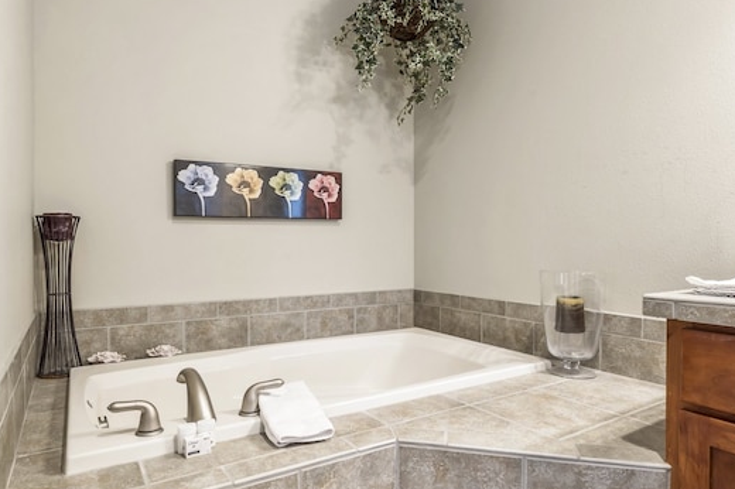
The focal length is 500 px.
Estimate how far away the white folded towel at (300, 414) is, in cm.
143.7
